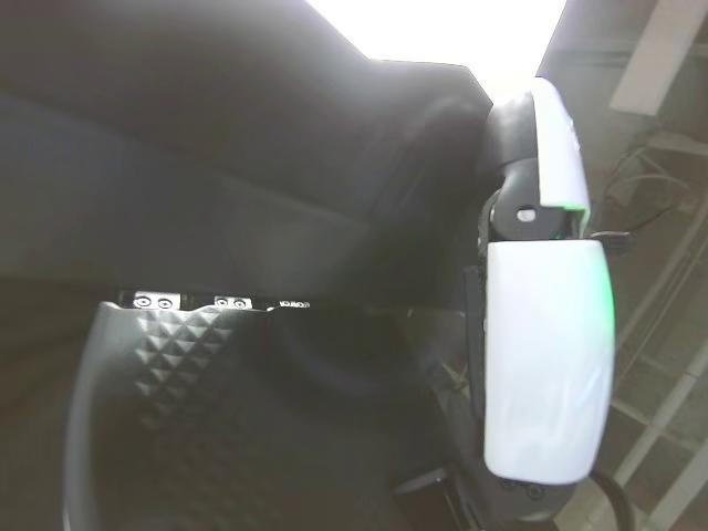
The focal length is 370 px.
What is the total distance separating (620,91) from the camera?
1480 mm

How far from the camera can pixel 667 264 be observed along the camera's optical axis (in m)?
1.773

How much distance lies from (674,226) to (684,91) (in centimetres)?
59.1

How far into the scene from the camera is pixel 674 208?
169.0 centimetres

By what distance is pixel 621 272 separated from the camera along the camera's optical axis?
1862 mm

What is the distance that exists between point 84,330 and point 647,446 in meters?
2.497

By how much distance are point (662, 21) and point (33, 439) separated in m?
2.150

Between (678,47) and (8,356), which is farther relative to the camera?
(678,47)

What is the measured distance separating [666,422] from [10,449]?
2.460m

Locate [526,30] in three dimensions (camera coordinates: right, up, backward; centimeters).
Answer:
(27.6, 45.1, -62.0)

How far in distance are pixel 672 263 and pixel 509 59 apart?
5.611 feet

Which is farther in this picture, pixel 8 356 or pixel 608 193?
pixel 608 193

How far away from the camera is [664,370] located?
1.897 m

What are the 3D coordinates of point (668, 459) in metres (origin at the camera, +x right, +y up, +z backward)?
(1.620, -0.896, -1.907)

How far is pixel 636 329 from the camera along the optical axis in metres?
1.917

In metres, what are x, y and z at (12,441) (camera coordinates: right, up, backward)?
(-0.407, -0.173, -0.407)

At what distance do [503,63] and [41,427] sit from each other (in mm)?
871

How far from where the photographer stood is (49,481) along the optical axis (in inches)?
15.79

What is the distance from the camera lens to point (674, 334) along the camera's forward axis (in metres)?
1.839

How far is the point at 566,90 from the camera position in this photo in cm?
173.7
